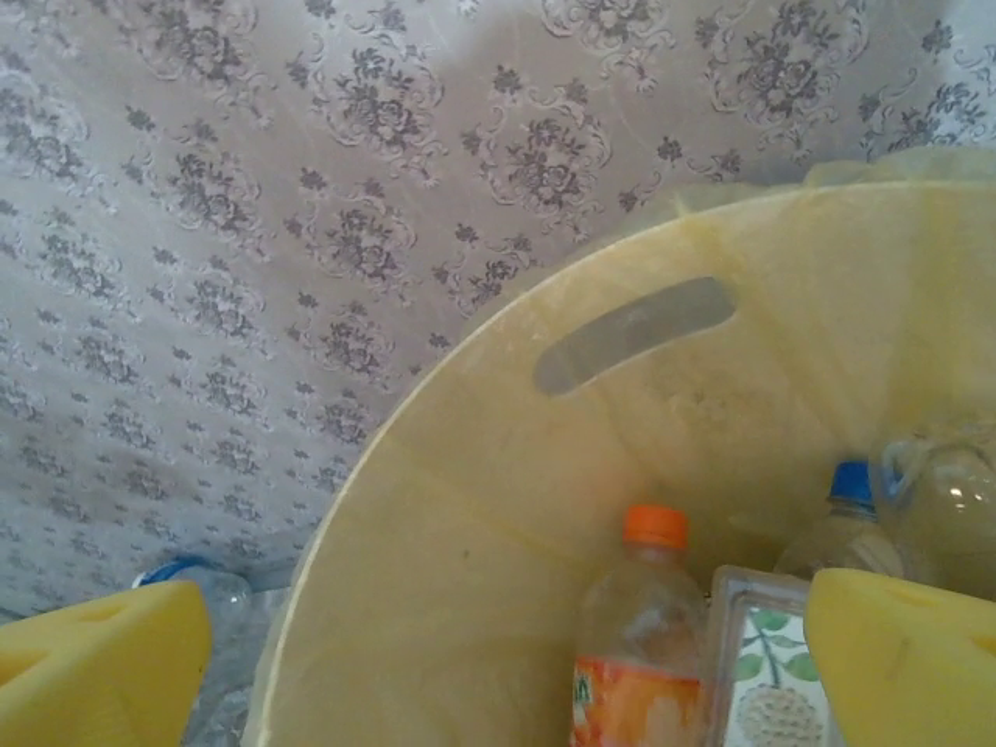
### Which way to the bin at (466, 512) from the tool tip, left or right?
left

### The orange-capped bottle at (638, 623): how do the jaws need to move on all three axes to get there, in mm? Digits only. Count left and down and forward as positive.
(-59, +137, +121)

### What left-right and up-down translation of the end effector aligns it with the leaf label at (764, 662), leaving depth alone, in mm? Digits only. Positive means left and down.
(-85, +96)

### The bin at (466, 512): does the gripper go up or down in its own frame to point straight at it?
down

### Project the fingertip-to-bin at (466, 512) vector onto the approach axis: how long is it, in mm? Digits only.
132

